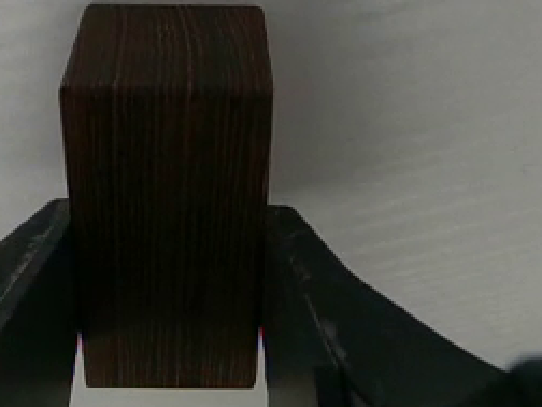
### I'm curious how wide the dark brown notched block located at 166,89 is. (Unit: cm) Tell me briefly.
The dark brown notched block located at 166,89: about 2.9 cm.

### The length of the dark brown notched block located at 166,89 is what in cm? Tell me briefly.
Best guess, 6.4 cm.

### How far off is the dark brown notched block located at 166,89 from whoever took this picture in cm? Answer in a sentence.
I'd estimate 11.5 cm.

